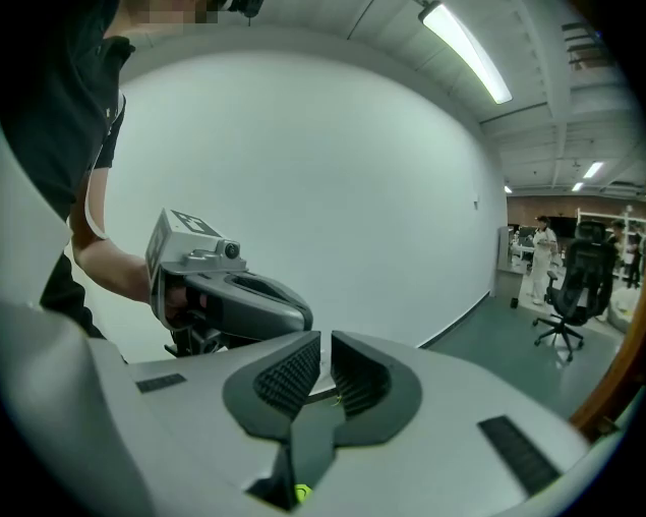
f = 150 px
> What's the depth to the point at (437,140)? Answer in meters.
The depth is 0.862 m.
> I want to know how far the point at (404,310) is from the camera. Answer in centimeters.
Looks like 92.3 cm.
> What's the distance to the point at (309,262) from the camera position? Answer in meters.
I'd say 0.683 m.
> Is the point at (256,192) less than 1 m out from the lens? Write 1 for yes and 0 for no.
1
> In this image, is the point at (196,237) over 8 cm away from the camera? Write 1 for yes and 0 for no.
1
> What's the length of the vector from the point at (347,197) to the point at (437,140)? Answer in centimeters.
Best guess: 104.1 cm.
